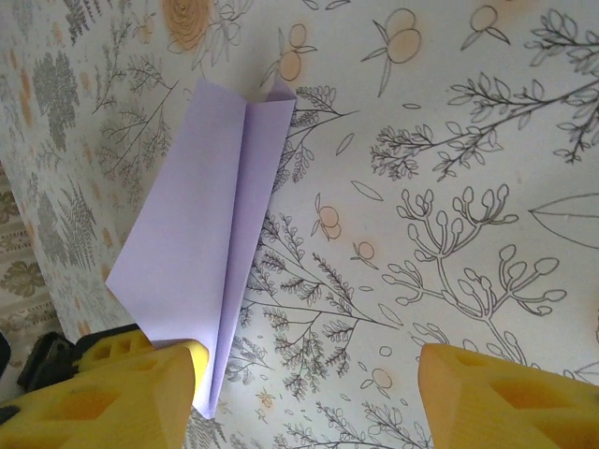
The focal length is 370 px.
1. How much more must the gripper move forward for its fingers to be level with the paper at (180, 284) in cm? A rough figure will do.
Estimated 7 cm.
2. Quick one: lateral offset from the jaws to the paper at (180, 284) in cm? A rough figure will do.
Approximately 6 cm to the left.
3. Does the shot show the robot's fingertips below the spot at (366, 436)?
No.
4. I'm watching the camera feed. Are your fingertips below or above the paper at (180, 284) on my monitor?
The fingertips appear below the paper at (180, 284) in the picture.
